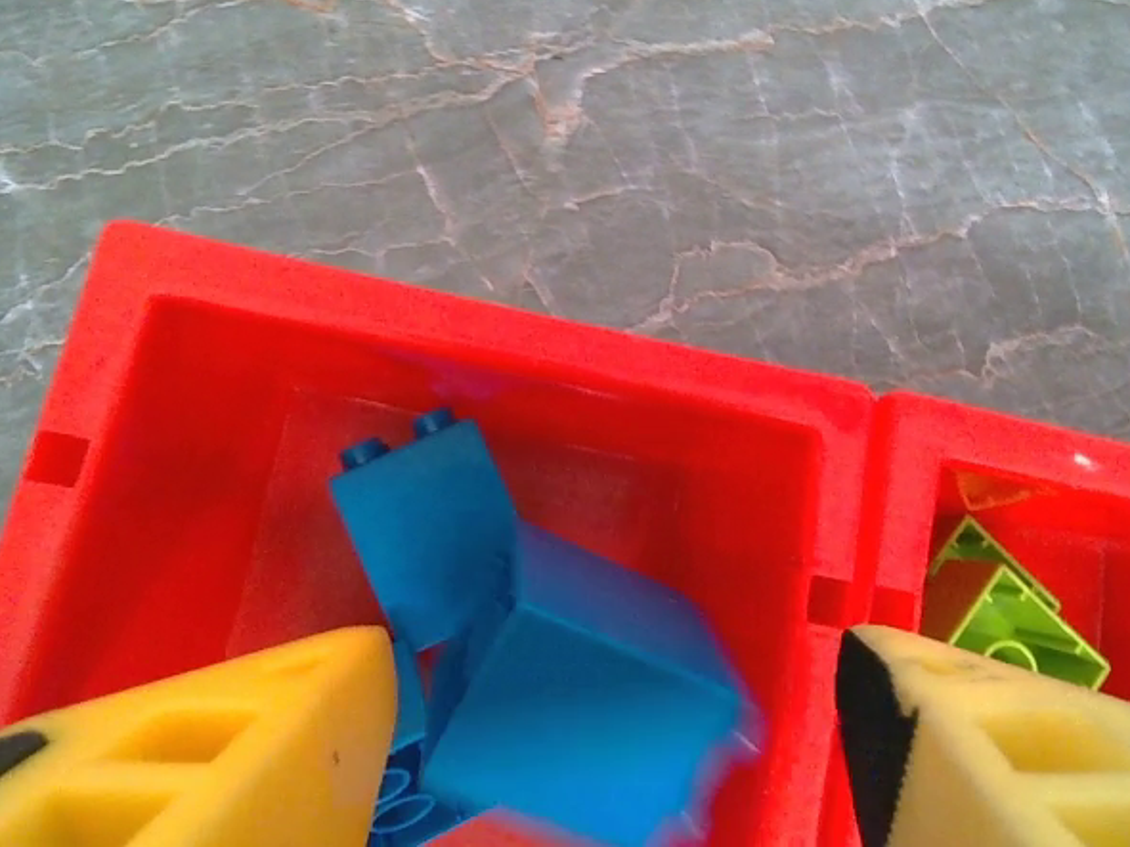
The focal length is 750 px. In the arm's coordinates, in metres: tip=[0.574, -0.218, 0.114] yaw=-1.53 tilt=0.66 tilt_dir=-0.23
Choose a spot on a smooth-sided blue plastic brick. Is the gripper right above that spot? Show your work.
Smooth-sided blue plastic brick: at (427, 511)
Where the gripper would land: (588, 649)
Error right in the image ≈ -0.025 m
Error up in the image ≈ 0.020 m
Image right, in the arm's axes = (cos(yaw), sin(yaw)) = (cos(-1.53), sin(-1.53)) = (0.041, -0.999)
Image up, in the arm's axes = (-sin(yaw), cos(yaw)) = (0.999, 0.041)
Move = error right × image right + error up × image up = -0.025 × (0.041, -0.999) + 0.020 × (0.999, 0.041) = (0.019, 0.026) m
Target = tip + move = (0.574, -0.218) + (0.019, 0.026) = (0.593, -0.192) m
Length of the move = √(0.019² + 0.026²) = 0.032 m
Lined up (within 0.02 m)? 0.032 ≥ 0.02, so no
